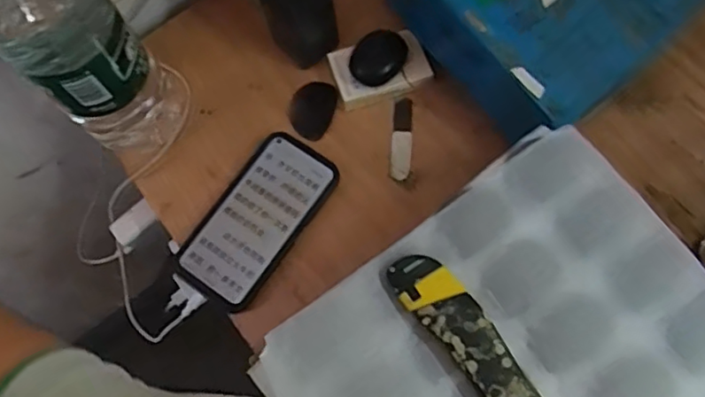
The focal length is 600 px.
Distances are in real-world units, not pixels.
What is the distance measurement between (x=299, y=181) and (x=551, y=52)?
9.70 inches

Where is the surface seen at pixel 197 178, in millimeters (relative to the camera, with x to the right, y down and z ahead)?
(-153, -20, 588)

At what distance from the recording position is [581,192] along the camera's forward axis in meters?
0.44

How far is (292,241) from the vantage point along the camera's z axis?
1.805 feet

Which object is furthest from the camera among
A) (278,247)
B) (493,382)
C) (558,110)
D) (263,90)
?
(263,90)

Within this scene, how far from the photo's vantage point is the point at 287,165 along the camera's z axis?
56.7cm

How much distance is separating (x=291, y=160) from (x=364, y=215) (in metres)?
0.09

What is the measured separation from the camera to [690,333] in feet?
1.34

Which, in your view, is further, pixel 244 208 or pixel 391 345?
pixel 244 208

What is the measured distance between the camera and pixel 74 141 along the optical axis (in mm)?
709

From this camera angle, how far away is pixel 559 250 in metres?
0.43

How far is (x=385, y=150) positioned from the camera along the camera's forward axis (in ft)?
1.90

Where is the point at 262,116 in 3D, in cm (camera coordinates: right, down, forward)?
(-9.1, -8.3, 60.8)

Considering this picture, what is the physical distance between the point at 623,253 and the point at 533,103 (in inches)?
5.41

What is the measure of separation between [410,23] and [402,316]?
279 mm

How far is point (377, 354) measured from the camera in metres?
0.41

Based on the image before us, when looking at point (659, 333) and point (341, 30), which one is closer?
point (659, 333)

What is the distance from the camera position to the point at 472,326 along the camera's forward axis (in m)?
0.40

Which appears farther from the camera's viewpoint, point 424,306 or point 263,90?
point 263,90

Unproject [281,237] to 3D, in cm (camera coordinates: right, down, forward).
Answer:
(-6.5, 3.5, 54.9)

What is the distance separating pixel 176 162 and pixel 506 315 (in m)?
0.34

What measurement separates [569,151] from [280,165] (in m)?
0.26

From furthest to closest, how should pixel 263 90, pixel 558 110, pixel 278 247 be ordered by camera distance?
pixel 263 90
pixel 278 247
pixel 558 110
